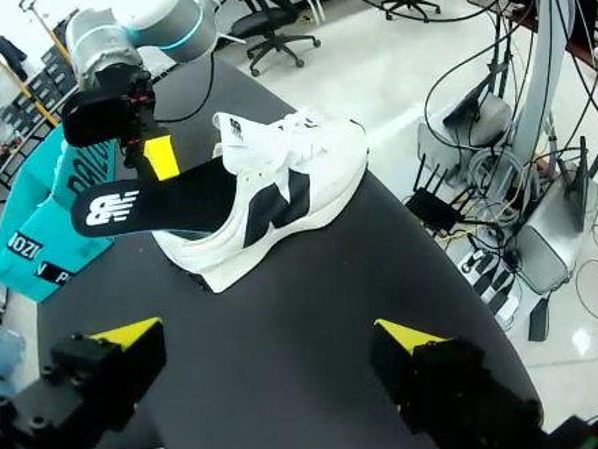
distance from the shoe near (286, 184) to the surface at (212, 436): 11.8 in
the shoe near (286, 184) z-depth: 12.1 in
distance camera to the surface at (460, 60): 64.9 in
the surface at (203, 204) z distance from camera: 10.6 in
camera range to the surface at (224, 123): 9.9 in
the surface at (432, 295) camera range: 10.9 in
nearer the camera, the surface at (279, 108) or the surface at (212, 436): The surface at (212, 436)
